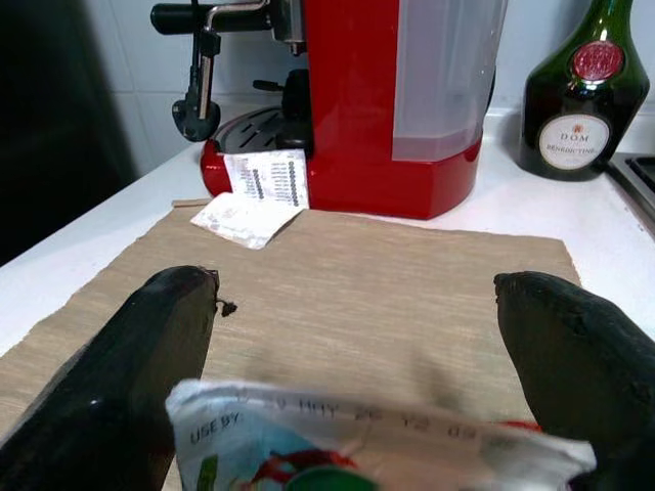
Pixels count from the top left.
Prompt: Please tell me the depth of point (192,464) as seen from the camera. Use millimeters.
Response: 65 millimeters

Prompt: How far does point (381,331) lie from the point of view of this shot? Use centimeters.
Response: 23.2 centimeters

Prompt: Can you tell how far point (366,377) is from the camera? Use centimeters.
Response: 20.5 centimeters

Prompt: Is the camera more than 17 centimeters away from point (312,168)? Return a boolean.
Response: true

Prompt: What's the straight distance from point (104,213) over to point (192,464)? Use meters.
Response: 0.360 meters

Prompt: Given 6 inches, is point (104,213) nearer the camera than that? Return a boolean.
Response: false

